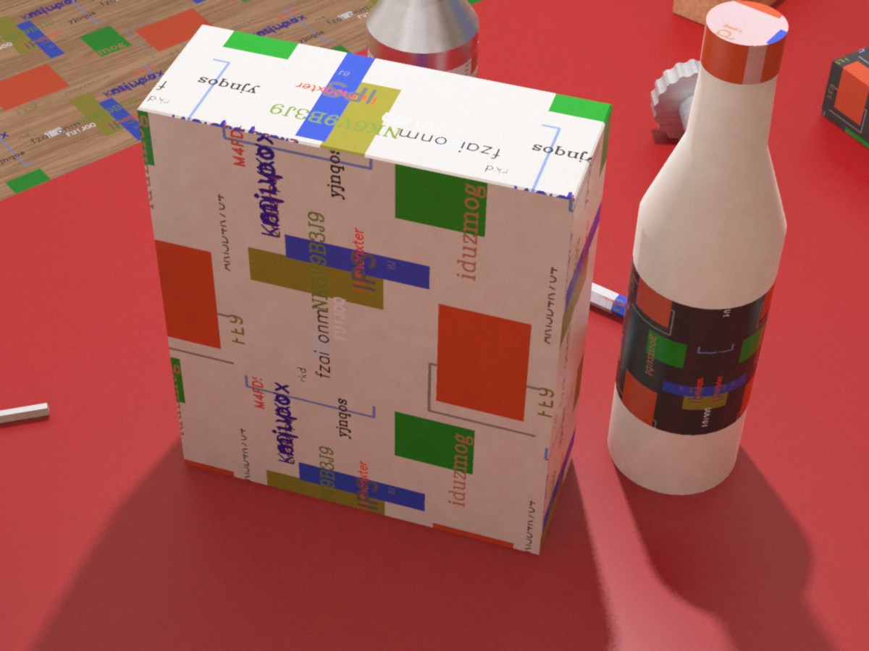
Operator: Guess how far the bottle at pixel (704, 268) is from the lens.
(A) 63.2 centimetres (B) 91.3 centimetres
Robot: A
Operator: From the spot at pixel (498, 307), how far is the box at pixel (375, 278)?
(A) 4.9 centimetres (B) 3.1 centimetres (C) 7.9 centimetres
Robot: A
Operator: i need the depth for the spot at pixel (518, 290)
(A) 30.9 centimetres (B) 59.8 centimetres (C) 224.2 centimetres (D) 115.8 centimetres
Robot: B
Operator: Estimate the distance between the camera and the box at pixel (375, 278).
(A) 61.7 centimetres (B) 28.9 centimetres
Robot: A
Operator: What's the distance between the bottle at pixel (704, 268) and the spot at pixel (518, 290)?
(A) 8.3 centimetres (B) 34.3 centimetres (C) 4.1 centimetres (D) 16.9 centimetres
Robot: A
